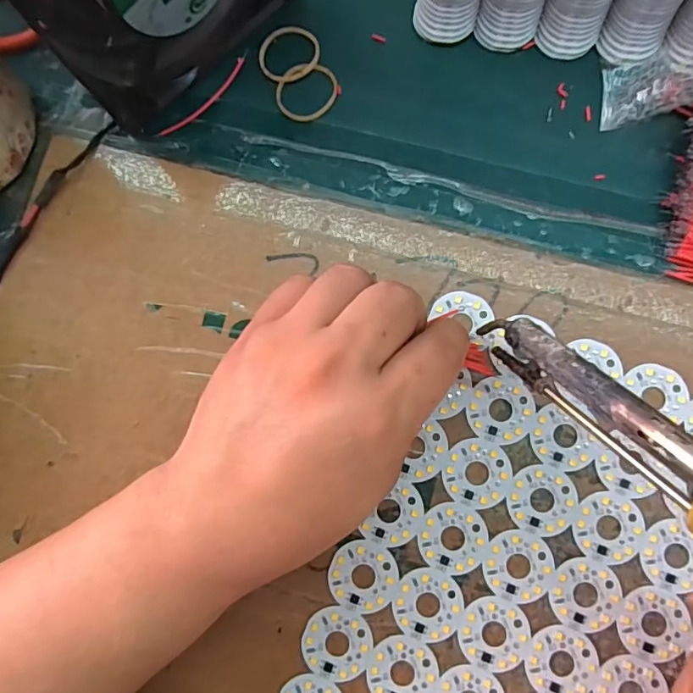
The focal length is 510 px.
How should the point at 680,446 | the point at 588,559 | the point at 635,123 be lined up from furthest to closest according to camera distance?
the point at 635,123, the point at 588,559, the point at 680,446

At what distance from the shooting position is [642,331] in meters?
0.236

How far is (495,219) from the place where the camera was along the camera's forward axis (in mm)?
250

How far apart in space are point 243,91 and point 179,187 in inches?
2.43

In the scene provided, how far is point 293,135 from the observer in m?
0.262

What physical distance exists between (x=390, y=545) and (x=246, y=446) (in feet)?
0.319

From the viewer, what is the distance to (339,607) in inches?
8.97

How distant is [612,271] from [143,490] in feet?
0.739

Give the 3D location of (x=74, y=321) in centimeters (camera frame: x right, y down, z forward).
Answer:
(-13.2, -1.2, 24.9)

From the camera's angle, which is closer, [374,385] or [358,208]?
[374,385]

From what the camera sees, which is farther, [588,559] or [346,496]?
[588,559]

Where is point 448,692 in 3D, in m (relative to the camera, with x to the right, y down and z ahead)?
(0.044, 0.150, 0.222)

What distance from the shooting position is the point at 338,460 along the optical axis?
0.163m

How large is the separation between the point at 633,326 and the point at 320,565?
0.180 m

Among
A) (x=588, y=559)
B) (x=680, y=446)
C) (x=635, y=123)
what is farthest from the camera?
(x=635, y=123)

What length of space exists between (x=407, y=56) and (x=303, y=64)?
0.176 feet

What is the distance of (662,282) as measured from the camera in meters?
0.241

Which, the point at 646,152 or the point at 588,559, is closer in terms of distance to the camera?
the point at 588,559

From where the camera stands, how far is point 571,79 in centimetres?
25.6

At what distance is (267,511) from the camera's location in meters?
0.168

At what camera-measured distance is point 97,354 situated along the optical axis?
0.808 ft

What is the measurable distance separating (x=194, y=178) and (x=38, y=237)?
8.4 centimetres

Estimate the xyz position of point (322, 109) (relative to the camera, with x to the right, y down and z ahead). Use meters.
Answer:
(-0.012, -0.121, 0.263)
